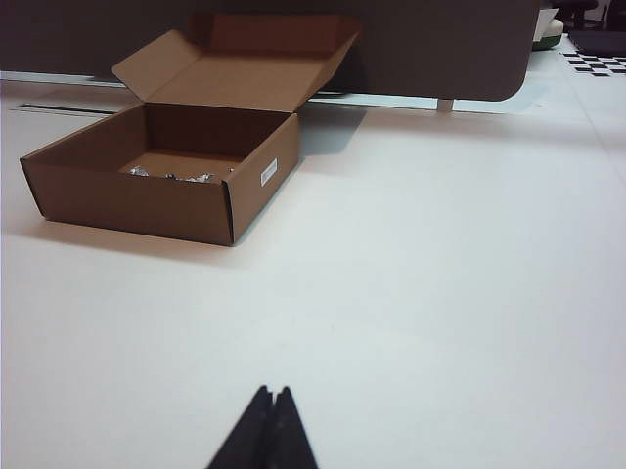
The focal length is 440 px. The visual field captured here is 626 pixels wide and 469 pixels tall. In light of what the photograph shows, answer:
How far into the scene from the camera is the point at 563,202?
17.45 inches

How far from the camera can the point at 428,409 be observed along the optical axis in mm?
252

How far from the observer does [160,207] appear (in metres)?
0.386

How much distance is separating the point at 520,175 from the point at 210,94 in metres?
0.379

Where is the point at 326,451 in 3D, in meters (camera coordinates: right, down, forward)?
(0.004, 0.114, 0.232)

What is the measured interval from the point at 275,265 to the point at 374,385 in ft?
0.453

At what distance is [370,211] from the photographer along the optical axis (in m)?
0.437

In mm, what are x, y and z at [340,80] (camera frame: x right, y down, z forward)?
(35, -239, 698)

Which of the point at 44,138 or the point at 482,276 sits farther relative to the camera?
the point at 44,138

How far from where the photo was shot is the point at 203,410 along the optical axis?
254 mm

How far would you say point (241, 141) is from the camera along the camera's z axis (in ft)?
1.762

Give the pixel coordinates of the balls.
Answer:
(171, 176)

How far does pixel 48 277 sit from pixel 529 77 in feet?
2.746

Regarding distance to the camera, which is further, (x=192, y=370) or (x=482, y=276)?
(x=482, y=276)

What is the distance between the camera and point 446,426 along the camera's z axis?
9.55 inches

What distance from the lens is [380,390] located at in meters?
0.263

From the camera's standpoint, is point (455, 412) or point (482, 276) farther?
point (482, 276)

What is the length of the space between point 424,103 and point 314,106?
0.586 feet
